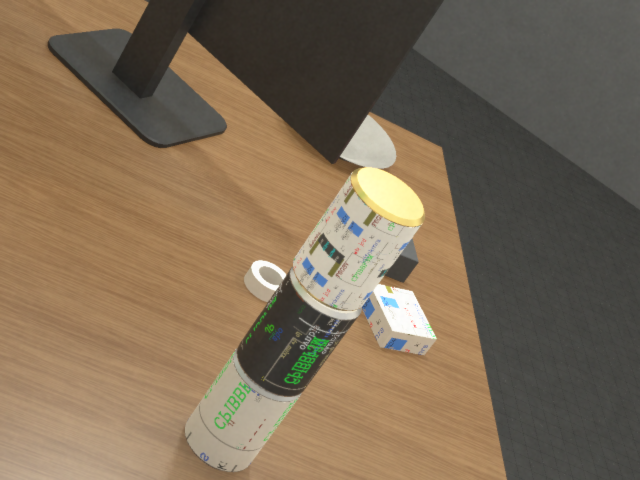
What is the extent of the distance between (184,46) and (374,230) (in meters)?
0.878

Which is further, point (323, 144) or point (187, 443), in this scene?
point (323, 144)

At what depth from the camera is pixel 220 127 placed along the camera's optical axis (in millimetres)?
1754

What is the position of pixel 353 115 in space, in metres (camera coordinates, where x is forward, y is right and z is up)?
(1.574, 0.040, 0.148)

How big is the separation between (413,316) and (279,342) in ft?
1.492

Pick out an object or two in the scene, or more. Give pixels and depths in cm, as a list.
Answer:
- box [398,320]: 157.7 cm
- monitor [265,49]: 161.9 cm

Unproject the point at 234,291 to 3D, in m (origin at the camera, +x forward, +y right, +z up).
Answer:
(1.500, -0.097, -0.058)

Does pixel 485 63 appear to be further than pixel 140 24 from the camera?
Yes

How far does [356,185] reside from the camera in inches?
43.63

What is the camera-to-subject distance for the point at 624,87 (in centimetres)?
454.0

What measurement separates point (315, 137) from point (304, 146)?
25.3cm

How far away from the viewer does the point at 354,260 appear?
3.674 feet

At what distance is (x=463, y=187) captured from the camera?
13.315ft

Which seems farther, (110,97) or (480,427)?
(110,97)

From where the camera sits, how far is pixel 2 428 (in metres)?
1.157

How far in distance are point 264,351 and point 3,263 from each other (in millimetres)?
313

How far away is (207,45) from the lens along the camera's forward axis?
65.42 inches

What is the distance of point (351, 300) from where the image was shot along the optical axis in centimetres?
114.7
